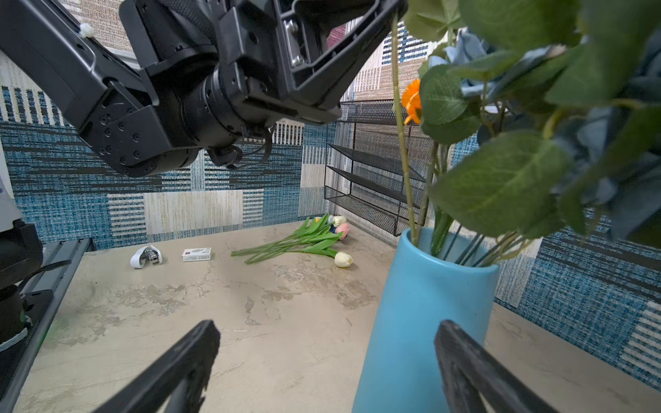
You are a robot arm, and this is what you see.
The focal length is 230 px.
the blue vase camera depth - 0.161 m
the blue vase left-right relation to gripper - Right
